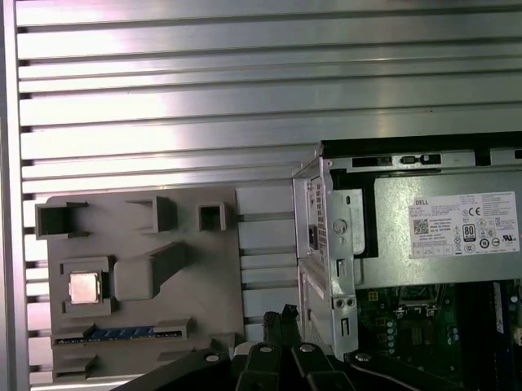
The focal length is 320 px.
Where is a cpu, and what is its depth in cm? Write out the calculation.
Position in the image: (84, 287)
Edge pixels: (68, 288), (99, 287)
Apparent size = √((99 - 68)² + (288 - 287)²) = 31 px
True size ≈ 3.4 cm
Depth = focal length × true size / apparent size = 320 × 3.4 / 31 = 35.1 cm
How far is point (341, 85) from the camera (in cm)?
38.8
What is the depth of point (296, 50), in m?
0.39
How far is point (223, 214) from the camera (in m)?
0.34
